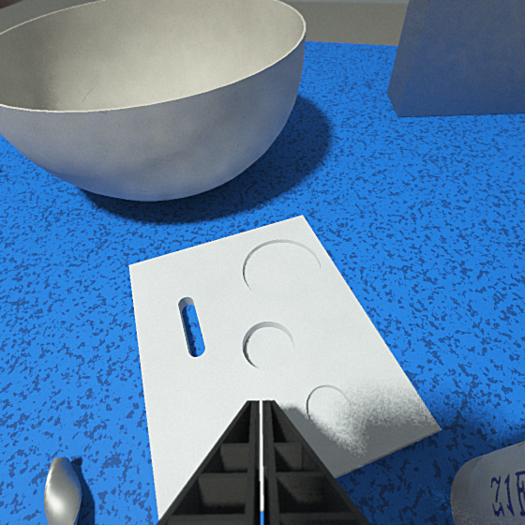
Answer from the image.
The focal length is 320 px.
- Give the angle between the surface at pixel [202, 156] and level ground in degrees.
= 78
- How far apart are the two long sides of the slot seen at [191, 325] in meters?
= 0.008
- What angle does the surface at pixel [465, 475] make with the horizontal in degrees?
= 90
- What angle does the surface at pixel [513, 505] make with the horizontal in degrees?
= 90
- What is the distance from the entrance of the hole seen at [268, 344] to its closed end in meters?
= 0.006
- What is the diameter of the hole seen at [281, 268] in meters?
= 0.045
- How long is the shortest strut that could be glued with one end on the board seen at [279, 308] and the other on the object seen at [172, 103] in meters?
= 0.035
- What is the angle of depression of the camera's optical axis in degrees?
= 51
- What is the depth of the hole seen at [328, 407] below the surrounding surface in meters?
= 0.004
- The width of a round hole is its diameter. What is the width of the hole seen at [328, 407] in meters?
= 0.019
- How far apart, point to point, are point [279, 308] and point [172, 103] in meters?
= 0.110
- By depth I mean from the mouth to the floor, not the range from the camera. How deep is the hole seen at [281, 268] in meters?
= 0.003
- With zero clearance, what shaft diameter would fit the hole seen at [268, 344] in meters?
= 0.025
